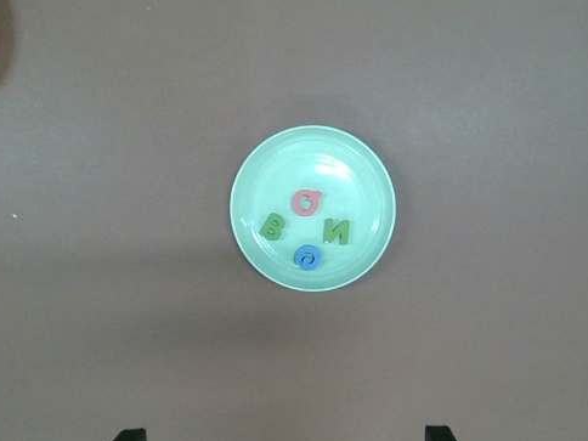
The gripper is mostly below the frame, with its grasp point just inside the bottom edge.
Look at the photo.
Operator: Could you work out how far sideways the hand needs to shift to line up with the mint green plate at (x=312, y=198) in mm?
Robot: 9 mm to the right, approximately.
Operator: Forward gap along the tool axis between gripper tips and the mint green plate at (x=312, y=198) in mm?
Robot: Roughly 429 mm.
